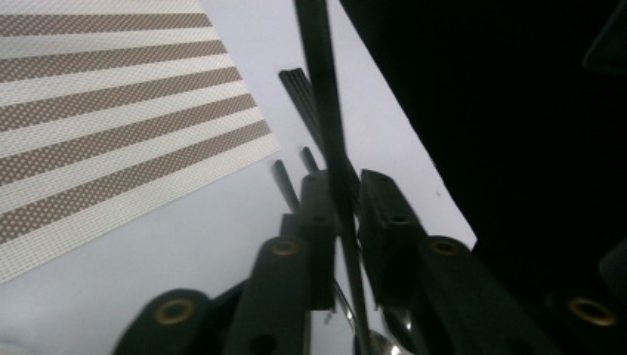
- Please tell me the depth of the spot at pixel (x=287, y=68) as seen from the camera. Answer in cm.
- about 27.8 centimeters
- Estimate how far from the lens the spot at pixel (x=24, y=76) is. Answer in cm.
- about 15.3 centimeters
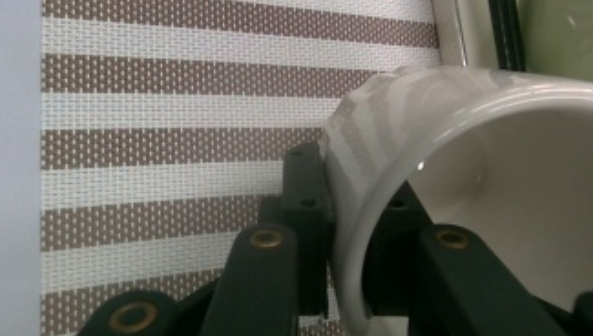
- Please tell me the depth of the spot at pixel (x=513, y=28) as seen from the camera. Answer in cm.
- about 15.2 centimeters
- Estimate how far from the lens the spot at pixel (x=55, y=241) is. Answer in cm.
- about 11.1 centimeters
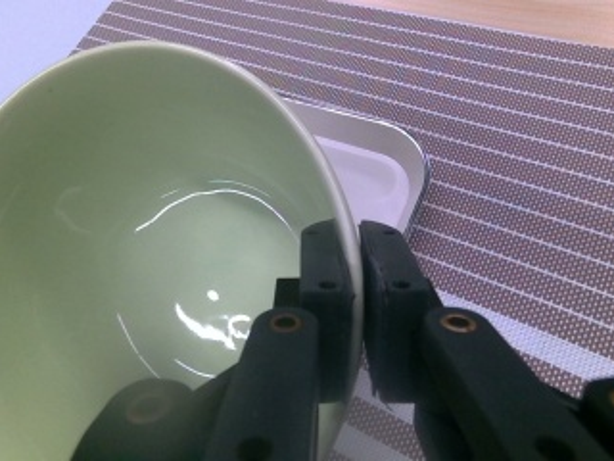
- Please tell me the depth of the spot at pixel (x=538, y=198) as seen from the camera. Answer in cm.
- about 19.1 centimeters
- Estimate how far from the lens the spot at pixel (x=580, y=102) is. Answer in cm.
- about 20.4 centimeters
